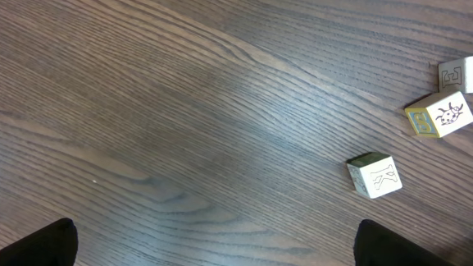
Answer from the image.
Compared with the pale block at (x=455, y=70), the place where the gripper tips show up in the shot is lower.
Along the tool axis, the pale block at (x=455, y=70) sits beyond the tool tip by 16 cm.
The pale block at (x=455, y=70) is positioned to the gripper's right.
